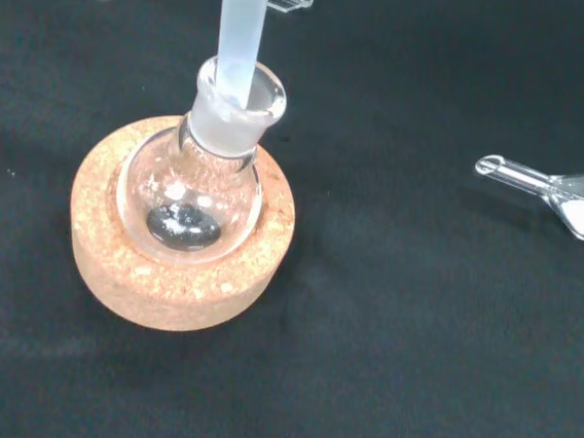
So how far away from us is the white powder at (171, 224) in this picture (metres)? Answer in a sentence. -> The image puts the white powder at (171, 224) at a depth of 0.215 meters.
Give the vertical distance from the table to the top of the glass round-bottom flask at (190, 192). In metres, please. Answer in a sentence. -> Measured up from the table, the highest point of the glass round-bottom flask at (190, 192) is at 0.092 meters.
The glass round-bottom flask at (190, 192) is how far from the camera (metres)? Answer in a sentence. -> From the lens, the glass round-bottom flask at (190, 192) is about 0.210 meters away.
